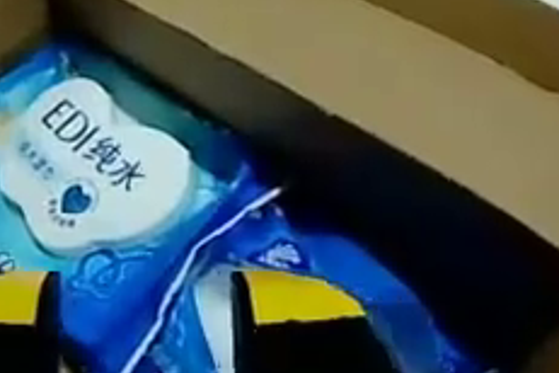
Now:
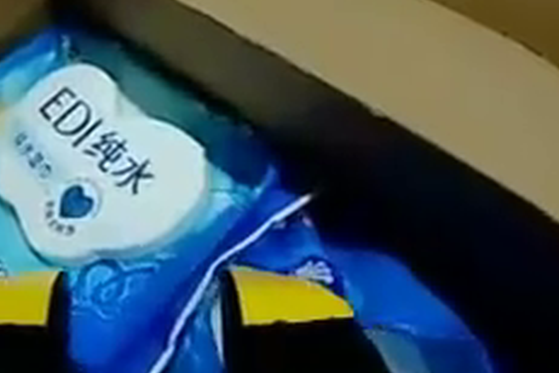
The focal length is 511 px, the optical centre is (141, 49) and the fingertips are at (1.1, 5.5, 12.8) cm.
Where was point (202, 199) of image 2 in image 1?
[187, 195]
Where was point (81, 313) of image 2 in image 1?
[80, 295]
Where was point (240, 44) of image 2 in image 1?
[219, 59]
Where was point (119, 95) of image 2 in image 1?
[114, 106]
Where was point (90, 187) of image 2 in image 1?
[88, 186]
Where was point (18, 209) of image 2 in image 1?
[23, 207]
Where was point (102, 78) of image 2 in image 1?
[98, 91]
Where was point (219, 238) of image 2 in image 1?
[201, 226]
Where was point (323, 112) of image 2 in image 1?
[297, 121]
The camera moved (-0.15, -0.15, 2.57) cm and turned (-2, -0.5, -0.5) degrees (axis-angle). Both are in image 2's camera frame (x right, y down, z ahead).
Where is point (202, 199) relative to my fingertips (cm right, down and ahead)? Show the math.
Match in image 1: (187, 195)
Lens distortion: small
Corrected for the turn = (187, 195) rotated by (2, 0.5, 0.5) degrees = (190, 176)
Disparity in y = 176 - 199 = -23 px
Pixels from centre = 176 - 49 = 127 px
Depth = (focal length * move down - pixels from centre * move ahead) / disparity = (511 * (-0.15) - 127 * 2.57) / (-23) = (-76.65 - 326.39) / (-23) = -403.04 / (-23) = 17.5 cm
Right of the camera ≈ 2.1 cm
Down from the camera ≈ 5.3 cm
From the fingertips = (right, down, depth) - fingertips = (2.1, 5.3, 17.5) - (1.1, 5.5, 12.8) = (1.0, -0.2, 4.7) cm
Is that point where the fingertips would close? no
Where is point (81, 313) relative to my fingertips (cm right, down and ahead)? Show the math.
Match in image 1: (80, 295)
Lens distortion: too large to triangulate
Estimated depth ≈ 15.3 cm
Right of the camera ≈ -2.0 cm
Down from the camera ≈ 8.8 cm
From the fingertips = (right, down, depth) - fingertips = (-2.0, 8.8, 15.3) - (1.1, 5.5, 12.8) = (-3.1, 3.3, 2.5) cm
Is that point where the fingertips would close? no
